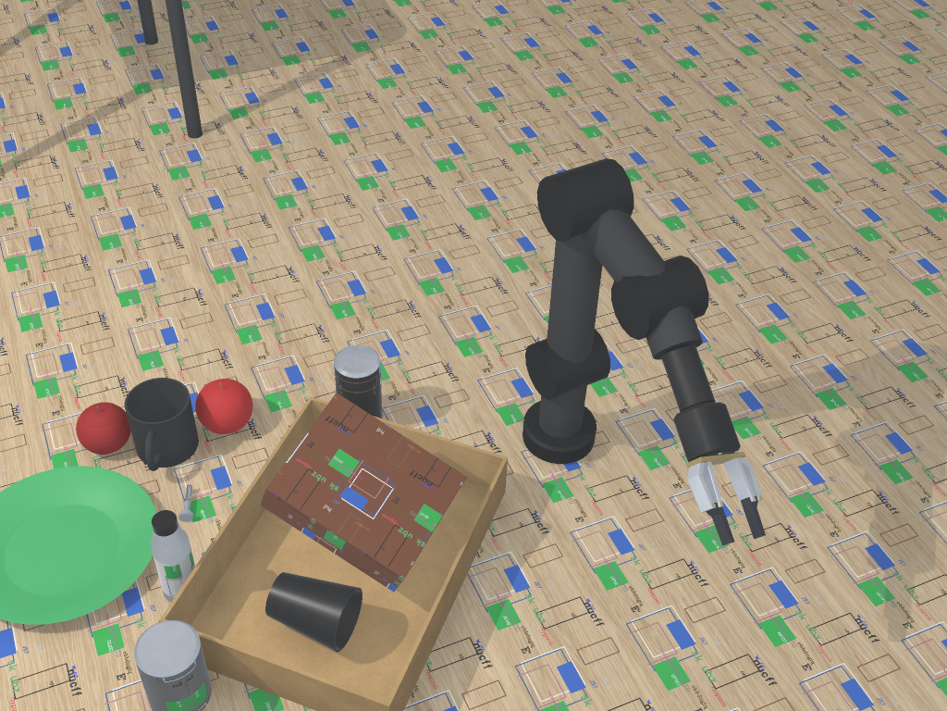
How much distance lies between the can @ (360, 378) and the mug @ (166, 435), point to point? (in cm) ~28 cm
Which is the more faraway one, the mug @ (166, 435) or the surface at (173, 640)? the mug @ (166, 435)
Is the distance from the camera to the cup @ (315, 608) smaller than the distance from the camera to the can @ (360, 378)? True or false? true
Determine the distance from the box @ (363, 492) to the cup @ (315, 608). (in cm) ~15 cm
